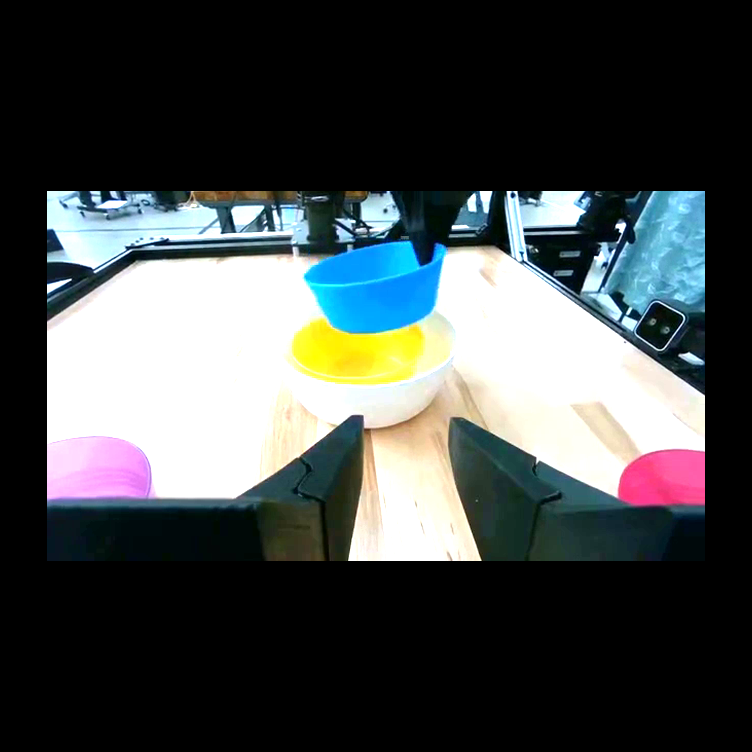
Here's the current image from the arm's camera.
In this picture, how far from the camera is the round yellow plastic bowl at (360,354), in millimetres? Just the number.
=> 360
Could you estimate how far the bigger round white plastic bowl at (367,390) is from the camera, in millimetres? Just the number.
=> 242
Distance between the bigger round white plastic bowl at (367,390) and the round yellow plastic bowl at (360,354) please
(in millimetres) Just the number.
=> 124
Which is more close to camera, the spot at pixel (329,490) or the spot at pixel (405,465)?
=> spot at pixel (329,490)
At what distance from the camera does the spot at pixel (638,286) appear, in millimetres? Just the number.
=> 2091
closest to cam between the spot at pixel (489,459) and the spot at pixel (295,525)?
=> spot at pixel (295,525)
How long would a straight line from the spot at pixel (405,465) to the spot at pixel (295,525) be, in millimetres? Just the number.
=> 215
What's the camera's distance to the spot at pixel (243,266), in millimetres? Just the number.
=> 645
